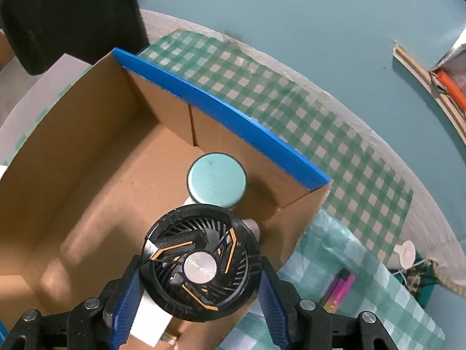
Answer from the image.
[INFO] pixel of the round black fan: (199, 266)
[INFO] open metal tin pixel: can't see any open metal tin
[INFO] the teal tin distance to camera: 6.1 inches
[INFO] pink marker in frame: yes
